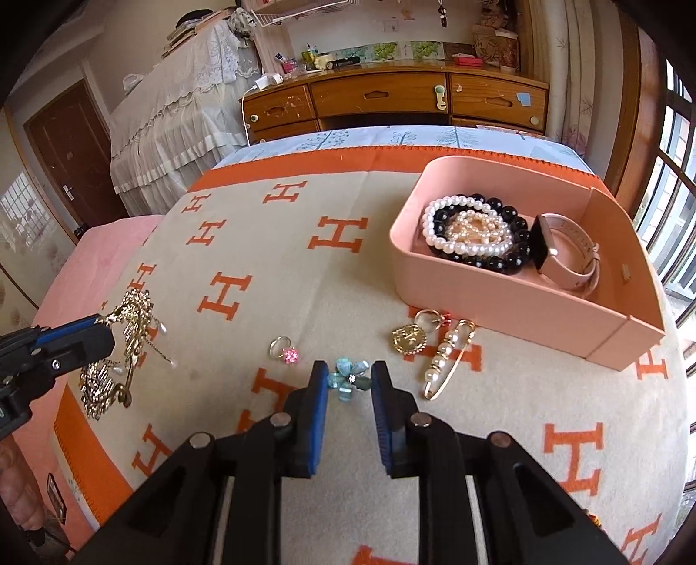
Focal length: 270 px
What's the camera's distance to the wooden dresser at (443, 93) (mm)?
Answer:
631 mm.
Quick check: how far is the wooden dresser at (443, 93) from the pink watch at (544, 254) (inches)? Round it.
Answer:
32 in.
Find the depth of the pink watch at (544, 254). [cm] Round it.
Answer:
14 cm.
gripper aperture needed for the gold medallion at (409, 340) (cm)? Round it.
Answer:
2 cm.
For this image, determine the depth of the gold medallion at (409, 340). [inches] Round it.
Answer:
6 in.
